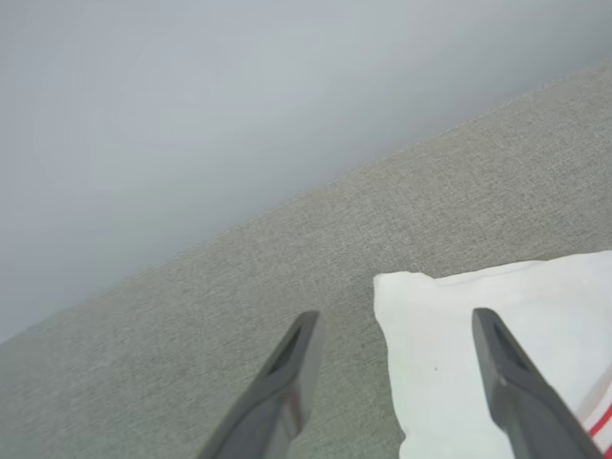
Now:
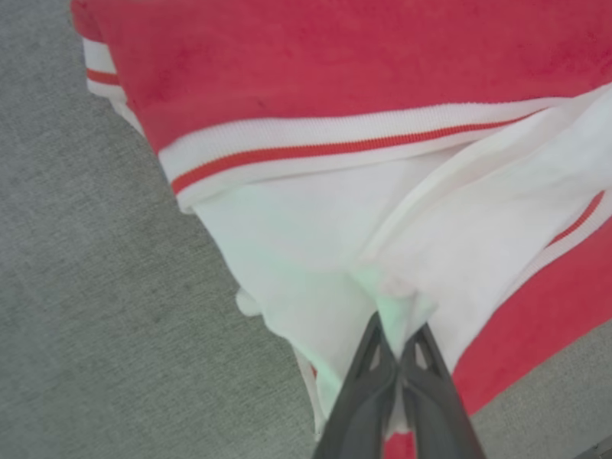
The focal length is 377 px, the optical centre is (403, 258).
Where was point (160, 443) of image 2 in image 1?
out of view
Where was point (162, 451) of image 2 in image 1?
out of view
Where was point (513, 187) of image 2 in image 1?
out of view
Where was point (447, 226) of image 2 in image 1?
out of view
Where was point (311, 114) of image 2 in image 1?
out of view
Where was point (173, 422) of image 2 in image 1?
out of view
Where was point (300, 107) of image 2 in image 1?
out of view
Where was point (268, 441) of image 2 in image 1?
out of view
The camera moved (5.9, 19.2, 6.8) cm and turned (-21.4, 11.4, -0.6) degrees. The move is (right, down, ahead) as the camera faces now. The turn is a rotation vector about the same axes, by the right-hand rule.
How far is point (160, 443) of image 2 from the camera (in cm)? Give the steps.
Match in image 1: out of view, so can't triangulate
Estimated depth ≈ 15.6 cm
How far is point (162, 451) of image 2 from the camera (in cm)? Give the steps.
Match in image 1: out of view, so can't triangulate
Estimated depth ≈ 15.7 cm
